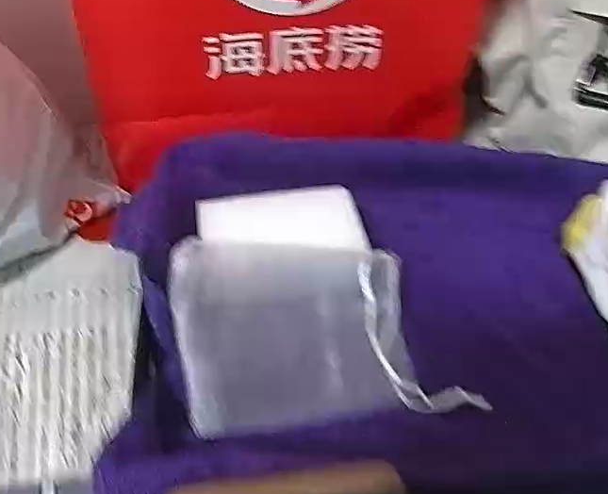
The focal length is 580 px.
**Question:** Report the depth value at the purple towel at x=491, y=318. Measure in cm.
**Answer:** 29.2 cm

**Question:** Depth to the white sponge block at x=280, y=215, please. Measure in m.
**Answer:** 0.293 m

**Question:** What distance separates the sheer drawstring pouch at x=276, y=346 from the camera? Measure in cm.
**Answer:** 25.1 cm

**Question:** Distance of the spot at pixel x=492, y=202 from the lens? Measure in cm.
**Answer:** 35.4 cm

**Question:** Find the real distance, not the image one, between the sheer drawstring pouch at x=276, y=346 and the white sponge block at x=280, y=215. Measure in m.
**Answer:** 0.073 m

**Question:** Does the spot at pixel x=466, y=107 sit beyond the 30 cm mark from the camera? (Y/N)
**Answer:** Y

